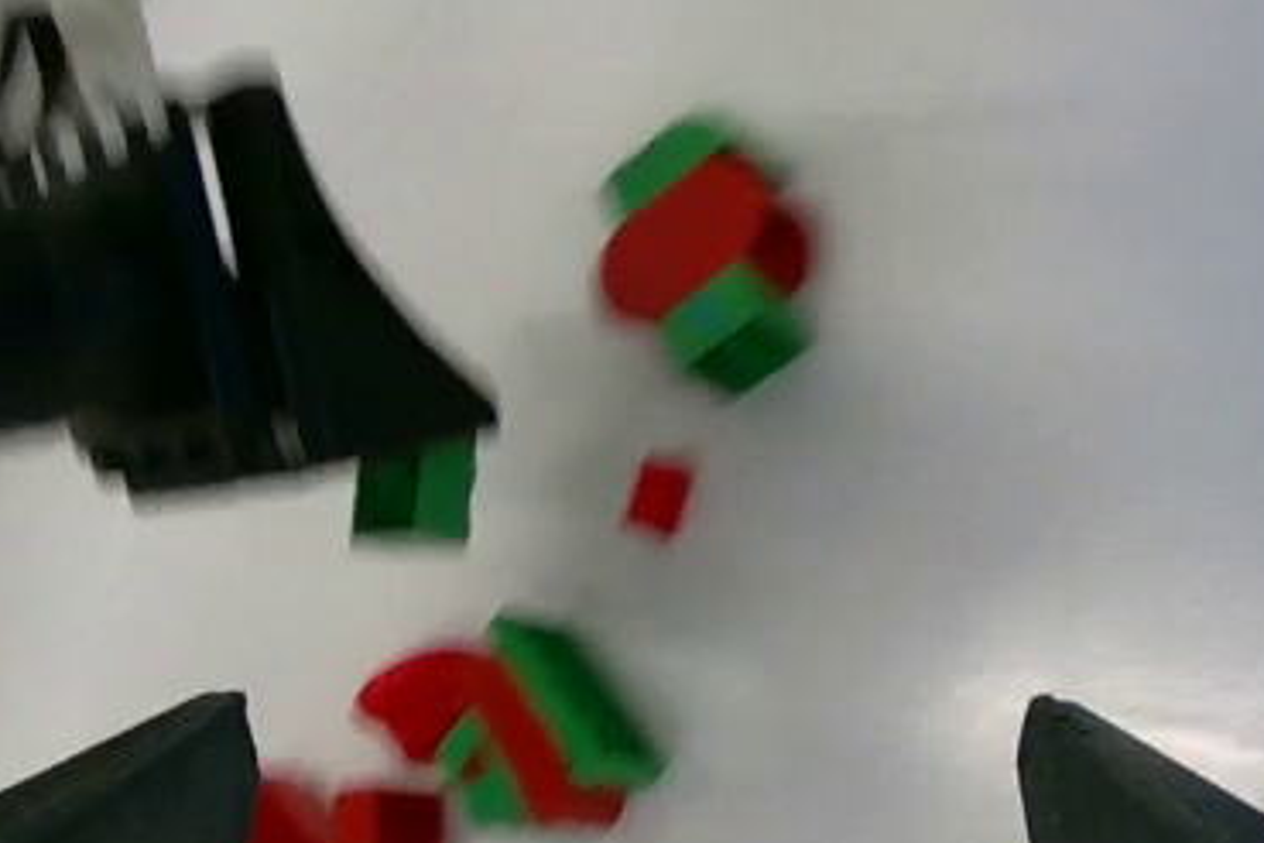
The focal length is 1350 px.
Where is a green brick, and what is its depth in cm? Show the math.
Location: (604, 745)
Opposite edges: (521, 617), (631, 786)
Size in the image = √((631 - 521)² + (786 - 617)²) = 202 px
Actual size ≈ 6.3 cm
Depth = focal length · actual size / size in the image = 1350 · 6.3 / 202 = 42.1 cm
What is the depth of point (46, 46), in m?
0.297
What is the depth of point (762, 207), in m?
0.384
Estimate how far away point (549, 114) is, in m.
0.491
